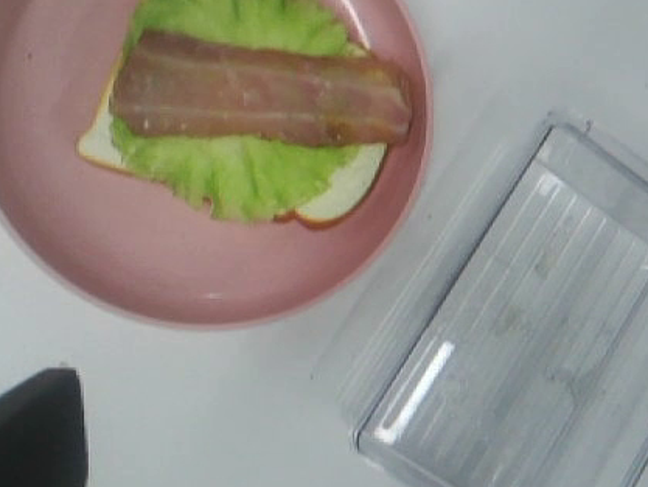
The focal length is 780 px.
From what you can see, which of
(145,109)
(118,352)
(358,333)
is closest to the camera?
(145,109)

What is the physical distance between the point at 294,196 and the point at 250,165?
0.95 inches

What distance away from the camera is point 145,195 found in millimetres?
368

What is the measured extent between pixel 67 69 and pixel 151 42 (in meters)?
0.043

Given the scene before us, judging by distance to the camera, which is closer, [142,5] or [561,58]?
[142,5]

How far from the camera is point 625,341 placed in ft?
1.385

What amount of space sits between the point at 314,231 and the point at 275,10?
0.105 m

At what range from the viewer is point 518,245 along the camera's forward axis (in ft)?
1.346

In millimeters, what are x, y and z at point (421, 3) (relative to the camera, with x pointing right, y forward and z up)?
(51, 402, 125)

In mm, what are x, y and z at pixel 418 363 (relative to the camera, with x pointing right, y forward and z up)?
(49, 399, -62)

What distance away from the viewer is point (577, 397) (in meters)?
0.416

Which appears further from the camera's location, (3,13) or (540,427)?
(540,427)

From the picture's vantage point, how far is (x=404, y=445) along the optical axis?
396mm

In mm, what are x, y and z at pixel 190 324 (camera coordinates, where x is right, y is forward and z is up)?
(-58, 347, -35)

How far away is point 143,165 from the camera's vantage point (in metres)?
0.349

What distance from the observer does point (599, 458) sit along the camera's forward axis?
41.8 centimetres

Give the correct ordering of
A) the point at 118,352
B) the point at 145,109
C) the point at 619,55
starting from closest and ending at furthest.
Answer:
the point at 145,109
the point at 118,352
the point at 619,55

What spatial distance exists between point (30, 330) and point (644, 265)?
317mm

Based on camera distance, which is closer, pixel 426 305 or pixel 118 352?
pixel 118 352

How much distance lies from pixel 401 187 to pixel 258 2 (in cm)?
10.9

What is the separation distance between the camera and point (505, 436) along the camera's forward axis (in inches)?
16.04

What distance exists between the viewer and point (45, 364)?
36.3 centimetres

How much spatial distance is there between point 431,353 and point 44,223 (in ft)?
0.639
